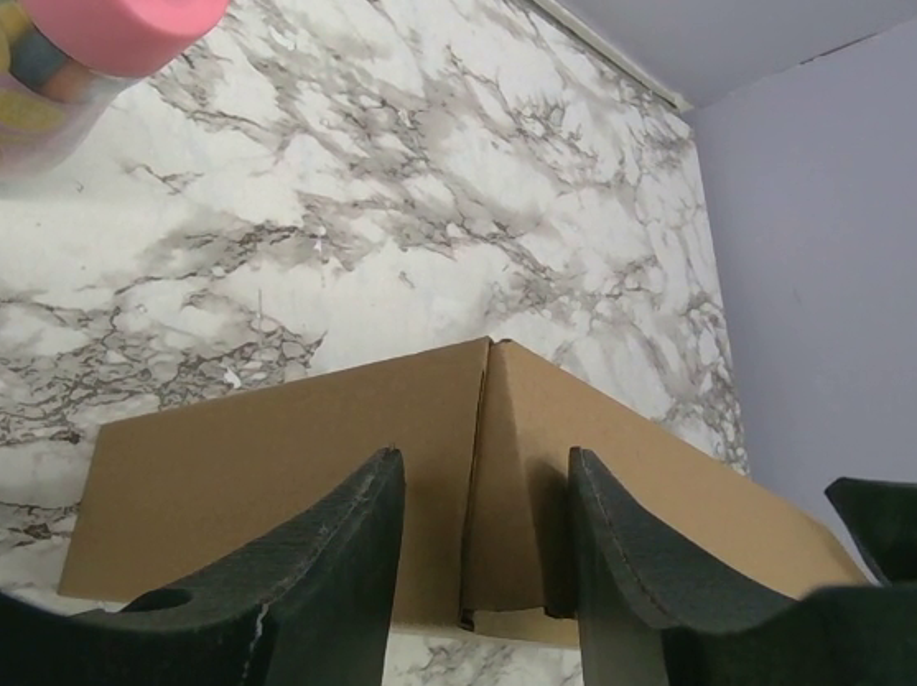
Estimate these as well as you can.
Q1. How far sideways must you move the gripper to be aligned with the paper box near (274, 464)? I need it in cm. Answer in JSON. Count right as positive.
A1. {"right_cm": -5.6}

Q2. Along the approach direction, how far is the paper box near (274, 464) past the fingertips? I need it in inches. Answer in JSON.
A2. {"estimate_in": 0.8}

